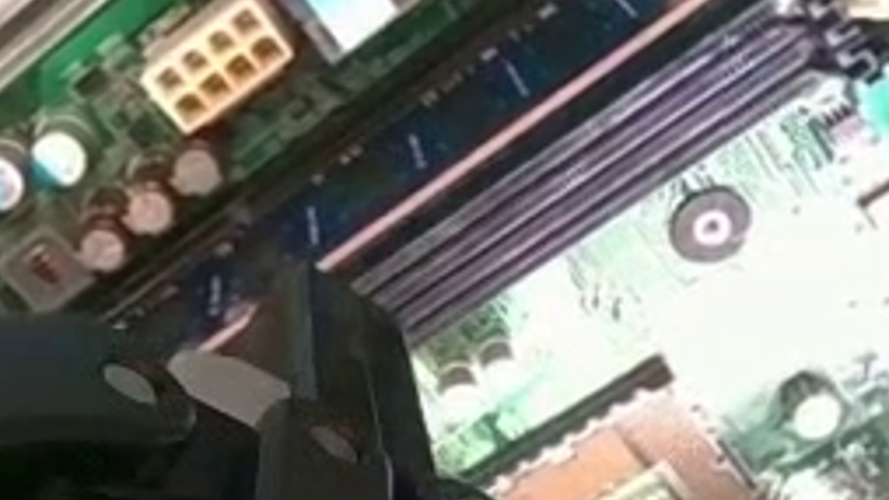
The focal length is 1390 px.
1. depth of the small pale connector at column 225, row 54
180 millimetres
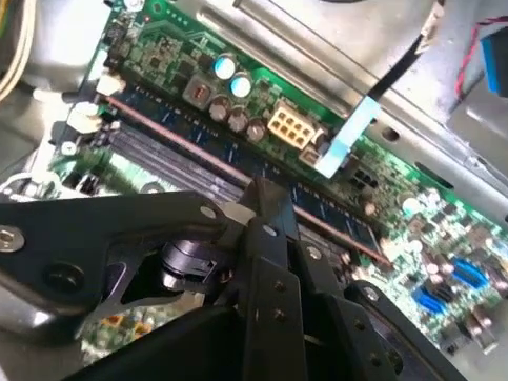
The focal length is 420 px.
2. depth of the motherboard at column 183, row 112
187 millimetres
